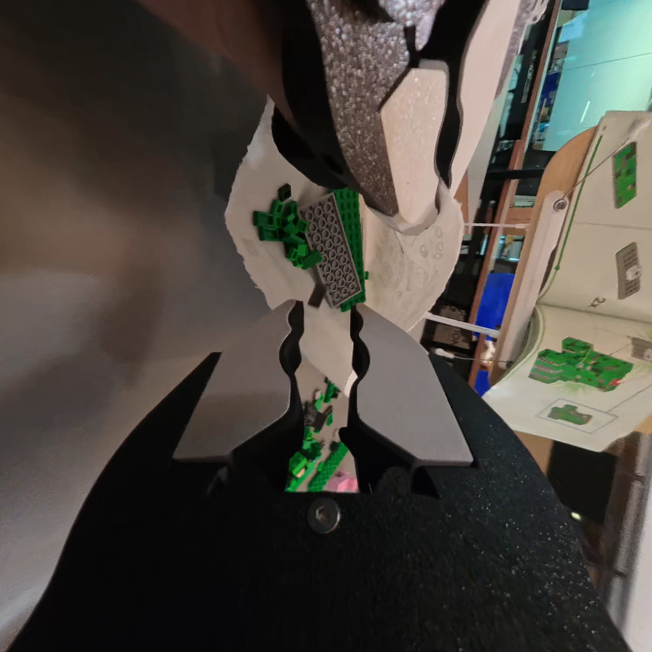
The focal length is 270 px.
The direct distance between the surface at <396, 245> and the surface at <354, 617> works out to 19 centimetres.
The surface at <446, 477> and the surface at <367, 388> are 3 centimetres apart.
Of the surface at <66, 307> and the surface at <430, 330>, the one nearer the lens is the surface at <66, 307>.
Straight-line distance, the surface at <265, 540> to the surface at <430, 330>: 423 centimetres.
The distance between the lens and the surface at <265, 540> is 5 centimetres.
